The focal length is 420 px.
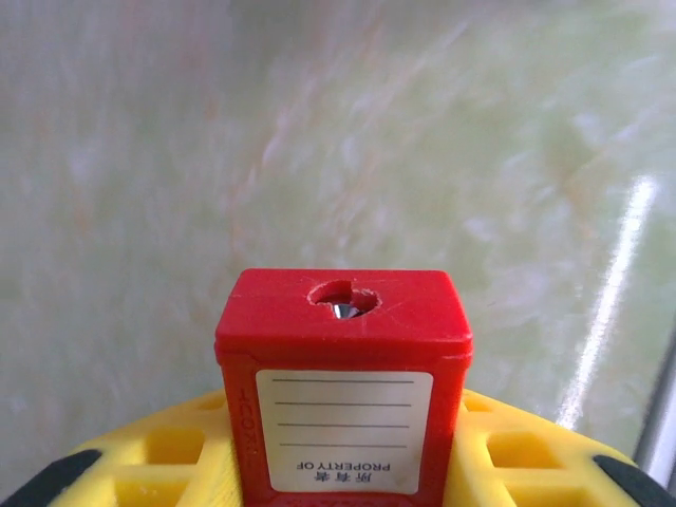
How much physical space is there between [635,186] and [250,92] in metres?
0.25

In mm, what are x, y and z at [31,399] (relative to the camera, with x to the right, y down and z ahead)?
(-212, 101, 284)

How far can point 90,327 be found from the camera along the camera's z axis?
0.28 metres

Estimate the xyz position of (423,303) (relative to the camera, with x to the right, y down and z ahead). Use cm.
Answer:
(1.4, 0.8, 6.7)

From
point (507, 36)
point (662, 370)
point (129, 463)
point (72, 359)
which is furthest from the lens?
point (72, 359)

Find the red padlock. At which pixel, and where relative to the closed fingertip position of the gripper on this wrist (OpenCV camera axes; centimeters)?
(343,391), offset (0.0, -0.9, -3.2)

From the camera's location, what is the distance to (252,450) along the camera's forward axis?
0.236ft

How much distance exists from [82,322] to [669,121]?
0.39 metres

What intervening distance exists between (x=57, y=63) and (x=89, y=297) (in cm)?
19.3

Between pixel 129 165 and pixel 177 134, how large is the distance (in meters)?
0.04

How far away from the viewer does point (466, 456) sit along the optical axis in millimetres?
64

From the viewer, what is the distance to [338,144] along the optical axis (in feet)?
0.89

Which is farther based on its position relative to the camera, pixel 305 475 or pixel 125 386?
pixel 125 386

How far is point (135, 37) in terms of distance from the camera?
1.044 feet

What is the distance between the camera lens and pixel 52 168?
313 mm

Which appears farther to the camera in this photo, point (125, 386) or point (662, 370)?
point (125, 386)

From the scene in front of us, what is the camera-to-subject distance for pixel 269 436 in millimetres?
70

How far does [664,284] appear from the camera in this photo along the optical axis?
0.728 feet
